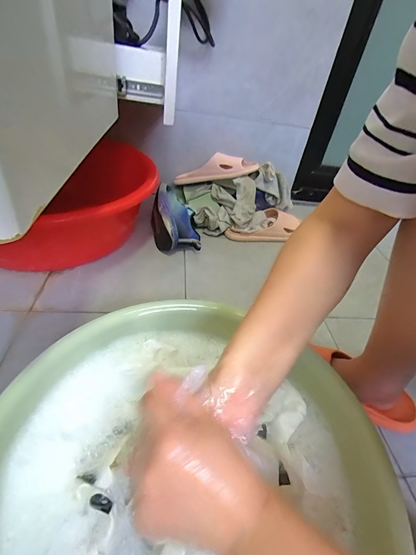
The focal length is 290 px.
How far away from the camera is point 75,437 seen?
0.306 metres

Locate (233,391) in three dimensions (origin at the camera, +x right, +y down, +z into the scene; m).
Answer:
(0.022, 0.096, 0.242)

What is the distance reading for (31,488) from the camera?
268 millimetres

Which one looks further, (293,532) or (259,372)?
(259,372)

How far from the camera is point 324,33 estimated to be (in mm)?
772

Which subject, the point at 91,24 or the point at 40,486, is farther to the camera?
the point at 91,24

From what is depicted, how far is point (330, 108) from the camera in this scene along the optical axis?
3.066 feet

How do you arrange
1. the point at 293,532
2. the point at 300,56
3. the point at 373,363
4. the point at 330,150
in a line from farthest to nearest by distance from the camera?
the point at 330,150, the point at 300,56, the point at 373,363, the point at 293,532

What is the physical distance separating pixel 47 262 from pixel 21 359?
0.207 meters

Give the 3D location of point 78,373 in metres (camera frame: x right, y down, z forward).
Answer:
(-0.160, 0.118, 0.354)

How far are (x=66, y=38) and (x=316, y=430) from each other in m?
0.712

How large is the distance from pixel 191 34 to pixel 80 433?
852 mm

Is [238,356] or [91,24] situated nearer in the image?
[238,356]

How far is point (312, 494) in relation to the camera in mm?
295

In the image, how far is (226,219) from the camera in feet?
2.736

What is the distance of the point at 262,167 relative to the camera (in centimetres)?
84.4

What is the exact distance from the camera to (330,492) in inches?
11.67

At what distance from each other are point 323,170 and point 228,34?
582mm

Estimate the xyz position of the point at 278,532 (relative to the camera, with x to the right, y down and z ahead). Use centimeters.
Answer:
(4.2, 15.0, 16.9)

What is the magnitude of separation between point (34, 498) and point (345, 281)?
0.364 m

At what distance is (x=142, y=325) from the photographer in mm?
399

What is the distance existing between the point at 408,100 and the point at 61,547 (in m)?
0.453

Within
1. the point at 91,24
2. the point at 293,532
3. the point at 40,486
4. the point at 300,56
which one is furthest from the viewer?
the point at 300,56
